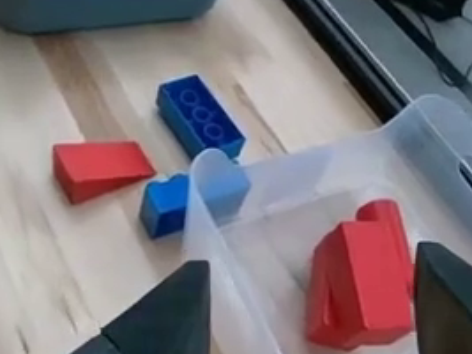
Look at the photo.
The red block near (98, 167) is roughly 0.032 metres across.
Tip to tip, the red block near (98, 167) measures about 0.060 metres.
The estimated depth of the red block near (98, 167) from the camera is 0.351 metres.
